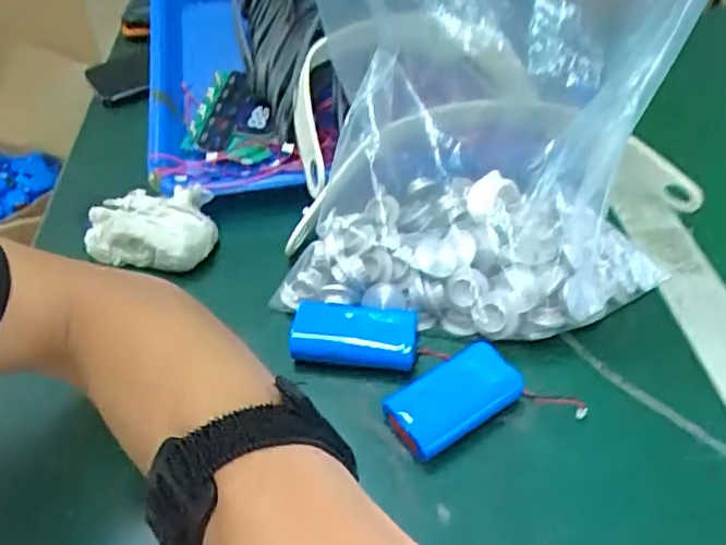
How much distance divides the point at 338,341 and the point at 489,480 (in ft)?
0.344

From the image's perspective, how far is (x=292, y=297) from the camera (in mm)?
391

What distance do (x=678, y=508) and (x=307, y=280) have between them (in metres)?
0.223

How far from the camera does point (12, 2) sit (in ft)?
3.238

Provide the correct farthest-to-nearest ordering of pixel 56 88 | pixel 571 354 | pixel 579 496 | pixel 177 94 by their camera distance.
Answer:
pixel 56 88, pixel 177 94, pixel 571 354, pixel 579 496

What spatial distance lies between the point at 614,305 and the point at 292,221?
19.8cm

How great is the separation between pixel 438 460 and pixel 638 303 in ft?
0.540

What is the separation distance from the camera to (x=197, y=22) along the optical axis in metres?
0.555

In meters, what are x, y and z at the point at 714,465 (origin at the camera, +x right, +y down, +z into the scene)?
(0.169, 0.093, 0.315)

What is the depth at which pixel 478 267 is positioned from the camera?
14.68 inches

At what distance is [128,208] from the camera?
0.423m

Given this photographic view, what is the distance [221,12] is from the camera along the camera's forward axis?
1.686ft

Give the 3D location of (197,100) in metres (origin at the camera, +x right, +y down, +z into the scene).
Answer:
(-0.127, -0.132, 0.503)

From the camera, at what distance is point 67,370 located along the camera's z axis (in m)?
0.272

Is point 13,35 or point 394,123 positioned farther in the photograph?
point 13,35

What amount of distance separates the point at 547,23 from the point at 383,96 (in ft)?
0.350

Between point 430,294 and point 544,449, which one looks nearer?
point 544,449

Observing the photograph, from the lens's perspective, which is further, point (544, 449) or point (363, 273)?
point (363, 273)

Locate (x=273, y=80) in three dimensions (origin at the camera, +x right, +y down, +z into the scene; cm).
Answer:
(-6.8, -14.5, 49.4)

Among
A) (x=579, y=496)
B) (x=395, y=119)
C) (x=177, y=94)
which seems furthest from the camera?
(x=177, y=94)

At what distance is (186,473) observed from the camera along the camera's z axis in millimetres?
195

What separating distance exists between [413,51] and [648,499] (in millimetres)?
273

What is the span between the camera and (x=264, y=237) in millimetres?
414
